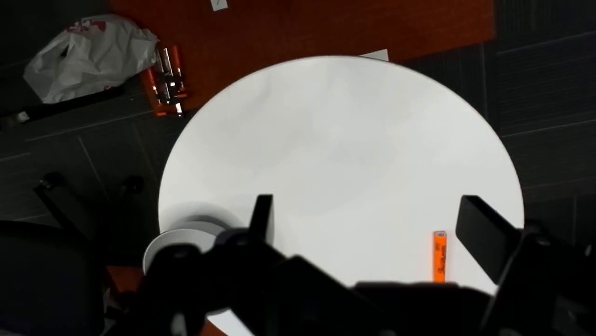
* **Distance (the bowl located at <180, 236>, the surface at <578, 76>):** 1.278 m
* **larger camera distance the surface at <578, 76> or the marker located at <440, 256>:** the surface at <578, 76>
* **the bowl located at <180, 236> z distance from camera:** 0.536 m
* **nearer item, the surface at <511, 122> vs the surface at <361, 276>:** the surface at <361, 276>
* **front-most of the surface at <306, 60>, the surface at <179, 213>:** the surface at <306, 60>
